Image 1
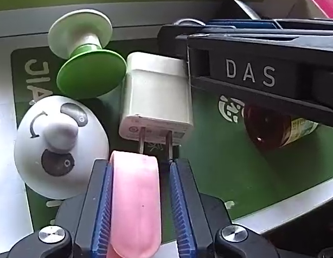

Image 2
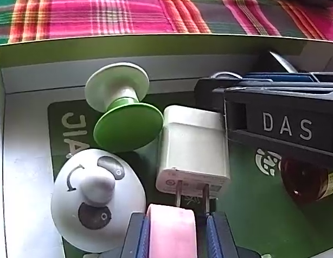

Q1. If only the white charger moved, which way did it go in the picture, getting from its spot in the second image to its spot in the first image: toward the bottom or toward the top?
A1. Toward the top

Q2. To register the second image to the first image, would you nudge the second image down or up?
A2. Up

